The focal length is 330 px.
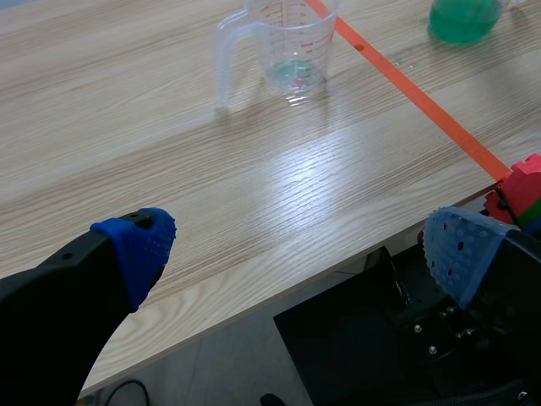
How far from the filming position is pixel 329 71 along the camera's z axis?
389mm

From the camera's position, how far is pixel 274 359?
86.5 cm

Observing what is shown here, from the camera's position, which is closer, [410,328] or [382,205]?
[382,205]

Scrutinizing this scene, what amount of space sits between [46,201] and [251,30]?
0.255m

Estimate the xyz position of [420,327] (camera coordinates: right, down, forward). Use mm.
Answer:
(193, 155, 433)

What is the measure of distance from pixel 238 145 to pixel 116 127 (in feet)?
0.466

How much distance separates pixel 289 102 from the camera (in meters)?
0.367

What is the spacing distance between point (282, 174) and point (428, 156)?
141mm

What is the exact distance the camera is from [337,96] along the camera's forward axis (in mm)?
367

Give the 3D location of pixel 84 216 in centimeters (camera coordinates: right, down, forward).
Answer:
(-17.6, 0.6, 30.8)

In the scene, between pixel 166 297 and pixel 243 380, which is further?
pixel 243 380

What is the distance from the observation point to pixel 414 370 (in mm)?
417

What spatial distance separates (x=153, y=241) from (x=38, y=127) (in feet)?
1.222

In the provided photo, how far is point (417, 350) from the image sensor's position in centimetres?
42.4

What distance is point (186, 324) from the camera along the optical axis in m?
0.253

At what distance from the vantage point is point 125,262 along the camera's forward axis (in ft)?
0.288

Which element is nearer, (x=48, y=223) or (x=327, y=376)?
(x=48, y=223)

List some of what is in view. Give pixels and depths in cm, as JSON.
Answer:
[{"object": "measuring cup", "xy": [292, 43], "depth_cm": 30.8}]
